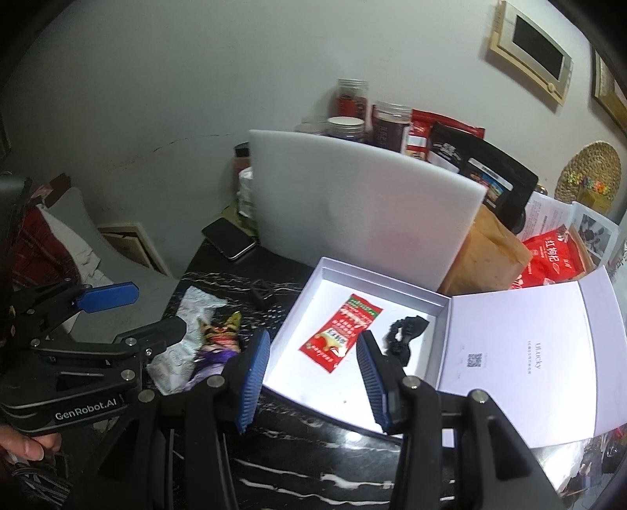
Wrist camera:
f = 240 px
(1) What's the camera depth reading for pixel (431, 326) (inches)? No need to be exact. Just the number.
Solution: 14
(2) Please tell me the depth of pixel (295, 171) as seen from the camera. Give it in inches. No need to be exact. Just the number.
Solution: 13
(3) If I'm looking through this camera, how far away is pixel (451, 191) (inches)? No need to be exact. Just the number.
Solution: 9
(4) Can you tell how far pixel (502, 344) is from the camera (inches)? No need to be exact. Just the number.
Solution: 9
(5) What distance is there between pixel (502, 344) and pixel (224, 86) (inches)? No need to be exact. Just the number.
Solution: 27
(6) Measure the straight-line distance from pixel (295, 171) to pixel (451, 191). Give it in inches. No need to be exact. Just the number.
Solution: 9
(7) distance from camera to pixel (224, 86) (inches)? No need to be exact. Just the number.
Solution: 16
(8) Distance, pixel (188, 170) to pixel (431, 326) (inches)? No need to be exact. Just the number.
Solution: 27
